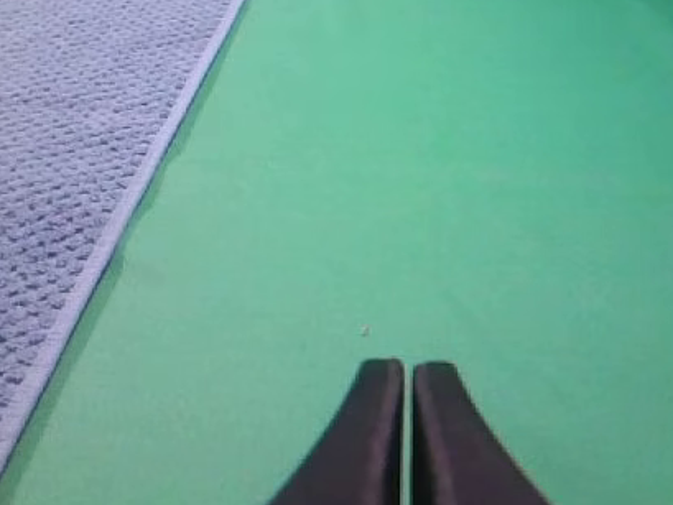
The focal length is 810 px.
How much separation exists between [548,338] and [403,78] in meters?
0.203

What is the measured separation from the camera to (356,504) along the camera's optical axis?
0.082 m

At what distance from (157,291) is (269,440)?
0.083 metres

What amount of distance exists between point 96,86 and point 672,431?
0.324 meters

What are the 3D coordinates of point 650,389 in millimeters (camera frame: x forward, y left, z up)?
(288, -112, -49)

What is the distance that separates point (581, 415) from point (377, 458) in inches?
8.21

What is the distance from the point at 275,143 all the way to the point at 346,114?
4.6cm

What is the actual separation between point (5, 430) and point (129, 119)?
18.2 centimetres

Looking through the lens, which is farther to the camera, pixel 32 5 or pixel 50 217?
pixel 32 5

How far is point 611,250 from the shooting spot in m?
0.344

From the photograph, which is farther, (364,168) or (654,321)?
(364,168)

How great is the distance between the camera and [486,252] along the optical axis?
343 millimetres

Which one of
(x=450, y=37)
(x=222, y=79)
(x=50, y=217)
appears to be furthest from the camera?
(x=450, y=37)

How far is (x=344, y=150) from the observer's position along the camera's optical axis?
399mm

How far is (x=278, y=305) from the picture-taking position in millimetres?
319

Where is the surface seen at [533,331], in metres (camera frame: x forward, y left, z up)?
(0.309, -0.076, -0.030)

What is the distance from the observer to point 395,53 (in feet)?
1.564

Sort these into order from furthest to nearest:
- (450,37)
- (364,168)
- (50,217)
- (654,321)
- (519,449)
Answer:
(450,37) → (364,168) → (50,217) → (654,321) → (519,449)

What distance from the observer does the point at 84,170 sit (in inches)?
14.86

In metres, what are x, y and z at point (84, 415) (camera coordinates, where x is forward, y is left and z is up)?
(0.281, 0.082, -0.053)

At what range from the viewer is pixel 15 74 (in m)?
0.440

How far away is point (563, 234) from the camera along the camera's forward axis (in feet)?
1.157
